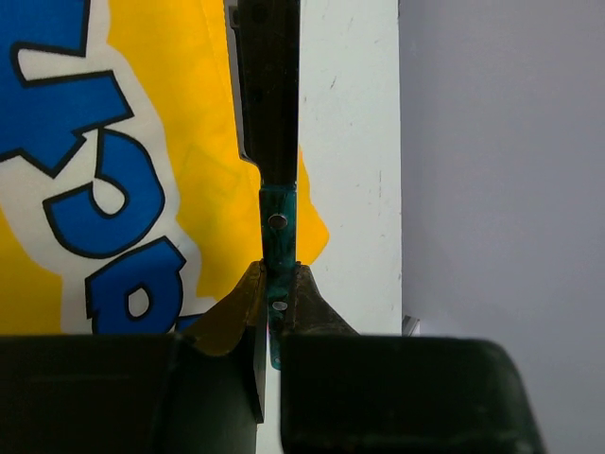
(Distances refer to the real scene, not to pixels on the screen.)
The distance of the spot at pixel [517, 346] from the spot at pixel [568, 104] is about 32.0cm.
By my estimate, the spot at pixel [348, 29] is 25.3cm from the camera.
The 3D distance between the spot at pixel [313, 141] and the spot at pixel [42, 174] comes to 16.2cm.
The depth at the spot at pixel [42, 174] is 11.3cm.
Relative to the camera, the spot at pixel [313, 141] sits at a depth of 24.1cm.
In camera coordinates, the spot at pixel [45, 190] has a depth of 11.5cm.
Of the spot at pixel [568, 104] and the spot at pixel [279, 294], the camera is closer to the spot at pixel [279, 294].
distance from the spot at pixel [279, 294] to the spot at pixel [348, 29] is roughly 20.3cm
